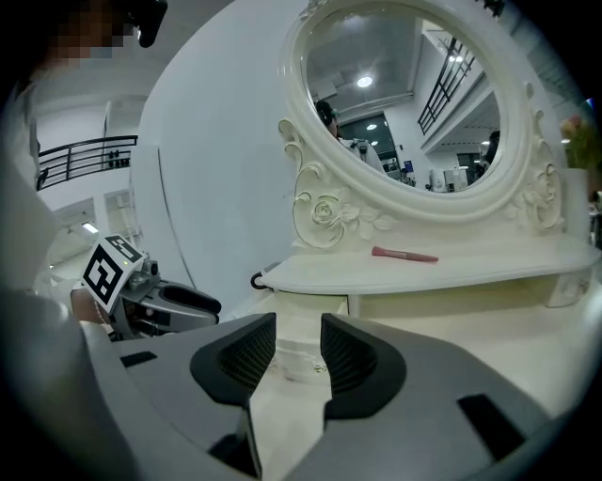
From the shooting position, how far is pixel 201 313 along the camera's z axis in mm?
148

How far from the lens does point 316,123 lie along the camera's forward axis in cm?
22.8

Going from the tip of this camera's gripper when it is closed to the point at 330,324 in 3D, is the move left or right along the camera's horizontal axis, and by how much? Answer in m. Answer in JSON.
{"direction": "right", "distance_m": 0.030}

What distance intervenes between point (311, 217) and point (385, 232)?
0.513ft

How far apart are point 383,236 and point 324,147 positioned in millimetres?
206

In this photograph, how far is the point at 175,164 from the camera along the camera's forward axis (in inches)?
25.67

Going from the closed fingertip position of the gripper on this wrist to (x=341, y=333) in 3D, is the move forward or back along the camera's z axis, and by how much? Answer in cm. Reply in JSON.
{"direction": "back", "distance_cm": 2.7}

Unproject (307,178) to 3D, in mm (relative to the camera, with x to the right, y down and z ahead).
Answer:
(18, -139, 285)

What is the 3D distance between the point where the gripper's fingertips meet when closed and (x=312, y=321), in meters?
0.15

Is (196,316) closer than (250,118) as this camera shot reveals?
Yes

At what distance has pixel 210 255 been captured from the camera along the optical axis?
673 mm

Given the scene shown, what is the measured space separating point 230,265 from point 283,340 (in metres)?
0.54

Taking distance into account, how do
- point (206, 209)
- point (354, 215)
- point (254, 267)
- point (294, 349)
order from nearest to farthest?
point (294, 349), point (354, 215), point (254, 267), point (206, 209)

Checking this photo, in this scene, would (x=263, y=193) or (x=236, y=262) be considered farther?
(x=236, y=262)

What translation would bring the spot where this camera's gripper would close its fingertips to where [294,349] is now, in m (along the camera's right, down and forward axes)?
(0.003, 0.059, 0.023)

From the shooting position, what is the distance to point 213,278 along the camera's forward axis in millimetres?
737

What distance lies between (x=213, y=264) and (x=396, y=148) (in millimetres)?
4987

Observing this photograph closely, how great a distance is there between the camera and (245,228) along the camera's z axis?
479 millimetres

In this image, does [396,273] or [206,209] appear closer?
[396,273]

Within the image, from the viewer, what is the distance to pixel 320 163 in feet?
0.85

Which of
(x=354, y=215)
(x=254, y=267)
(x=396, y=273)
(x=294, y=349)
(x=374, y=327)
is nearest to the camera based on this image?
(x=374, y=327)

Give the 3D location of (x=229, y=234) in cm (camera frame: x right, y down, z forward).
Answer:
(-27.5, -3.5, 53.3)

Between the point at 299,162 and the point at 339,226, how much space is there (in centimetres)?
16.5

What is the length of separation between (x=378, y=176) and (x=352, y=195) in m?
0.06

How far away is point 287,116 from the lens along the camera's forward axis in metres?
0.25

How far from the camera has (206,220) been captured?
598 millimetres

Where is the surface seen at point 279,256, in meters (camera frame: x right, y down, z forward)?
(-0.059, 0.040, 0.437)
